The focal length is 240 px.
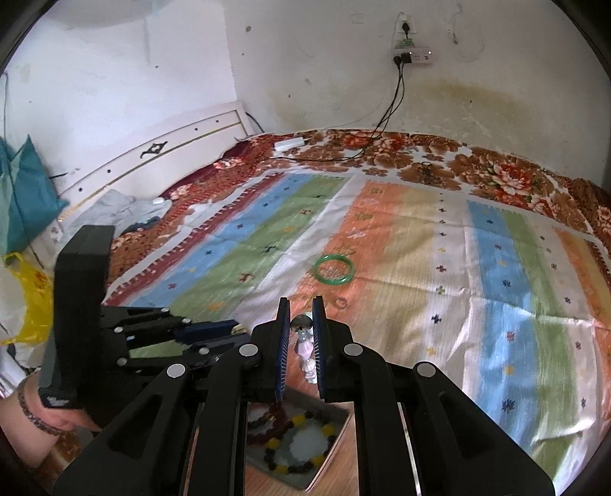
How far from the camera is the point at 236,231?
0.561m

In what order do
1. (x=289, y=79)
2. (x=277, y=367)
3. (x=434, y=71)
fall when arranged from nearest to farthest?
(x=277, y=367)
(x=434, y=71)
(x=289, y=79)

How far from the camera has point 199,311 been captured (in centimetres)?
36.2

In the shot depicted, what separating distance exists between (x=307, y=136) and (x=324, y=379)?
1.176 metres

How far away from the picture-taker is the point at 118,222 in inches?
23.66

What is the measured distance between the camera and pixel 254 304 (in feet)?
1.215

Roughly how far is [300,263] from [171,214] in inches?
20.37

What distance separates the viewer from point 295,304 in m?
0.366

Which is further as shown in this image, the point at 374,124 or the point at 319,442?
the point at 374,124

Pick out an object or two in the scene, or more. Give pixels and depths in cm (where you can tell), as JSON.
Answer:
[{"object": "tray", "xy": [303, 446], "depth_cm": 18.7}, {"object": "pale bead bracelet", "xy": [305, 351]}]

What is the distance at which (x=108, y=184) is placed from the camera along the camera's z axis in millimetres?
668

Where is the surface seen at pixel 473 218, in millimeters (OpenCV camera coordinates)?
(437, -82, 490)

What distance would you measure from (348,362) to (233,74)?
154.2 cm

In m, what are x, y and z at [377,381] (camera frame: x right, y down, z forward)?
(0.022, 0.040, 0.060)

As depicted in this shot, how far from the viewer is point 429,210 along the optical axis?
21.09 inches

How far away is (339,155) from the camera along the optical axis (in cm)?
88.9

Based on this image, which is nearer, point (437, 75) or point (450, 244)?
point (450, 244)

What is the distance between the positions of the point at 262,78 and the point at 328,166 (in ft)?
2.419
